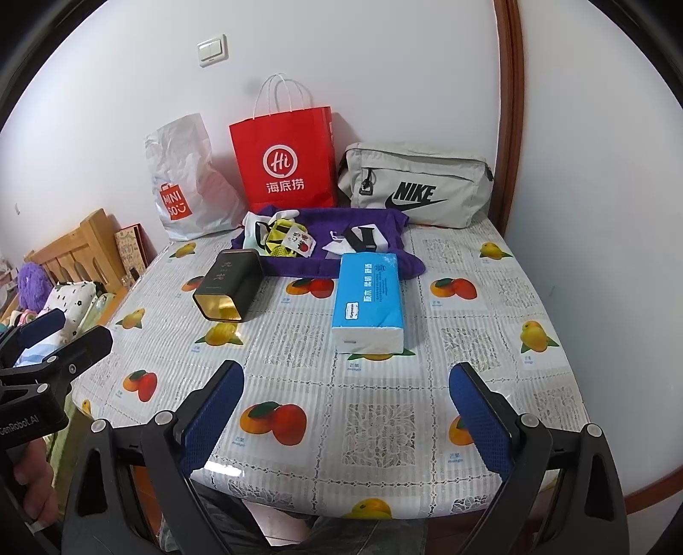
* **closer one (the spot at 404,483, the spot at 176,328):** spot at 404,483
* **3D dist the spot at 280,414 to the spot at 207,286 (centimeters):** 22.8
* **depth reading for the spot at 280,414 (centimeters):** 28.1
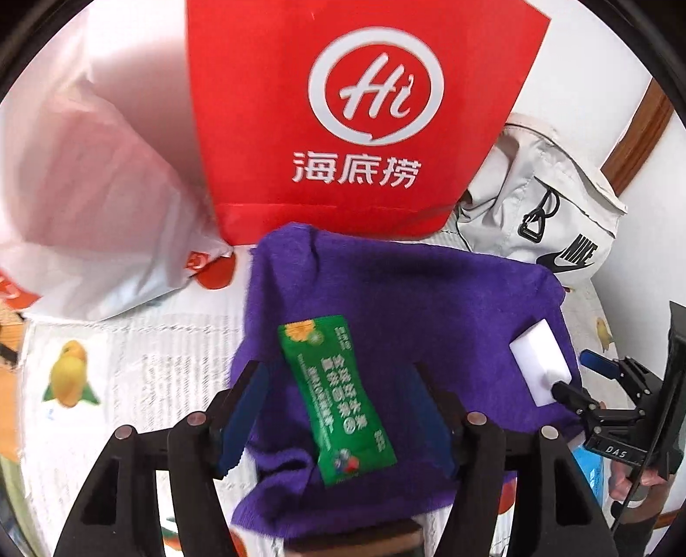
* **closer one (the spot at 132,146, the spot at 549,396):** spot at 132,146
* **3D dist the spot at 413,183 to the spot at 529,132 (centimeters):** 13.9
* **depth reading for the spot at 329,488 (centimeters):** 14.3
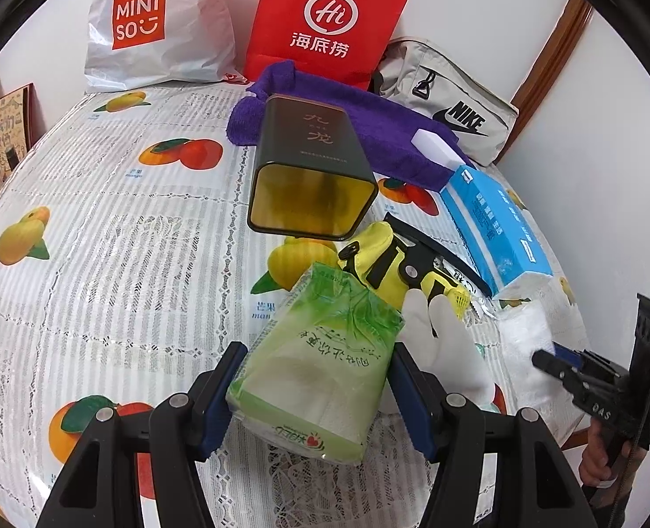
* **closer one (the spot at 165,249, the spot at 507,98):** spot at 165,249
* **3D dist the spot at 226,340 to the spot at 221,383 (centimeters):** 6.3
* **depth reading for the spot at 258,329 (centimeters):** 14.9
